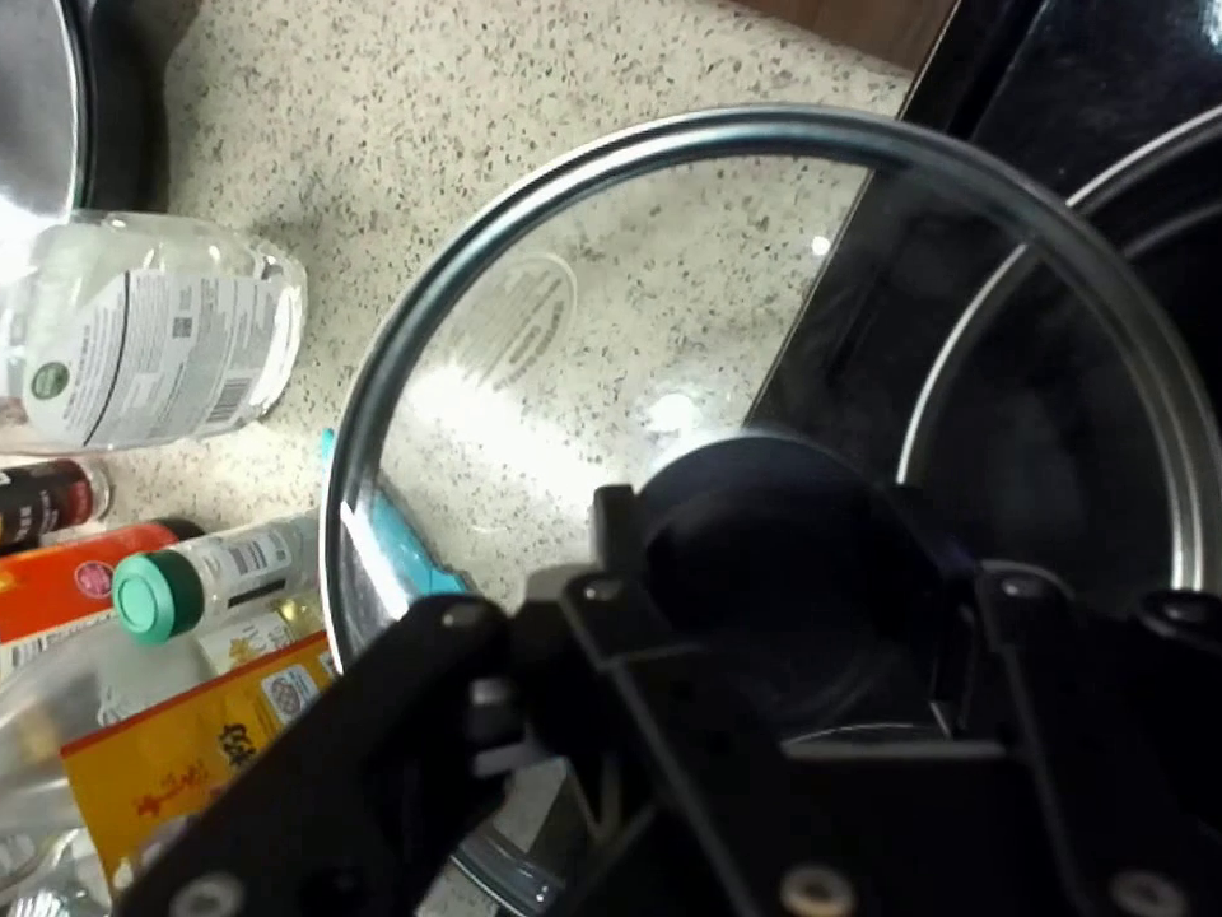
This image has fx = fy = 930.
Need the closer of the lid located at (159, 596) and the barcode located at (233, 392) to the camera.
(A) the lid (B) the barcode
(A)

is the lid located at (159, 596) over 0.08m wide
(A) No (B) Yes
(A)

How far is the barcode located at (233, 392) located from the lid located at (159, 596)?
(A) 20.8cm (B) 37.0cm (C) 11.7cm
(C)

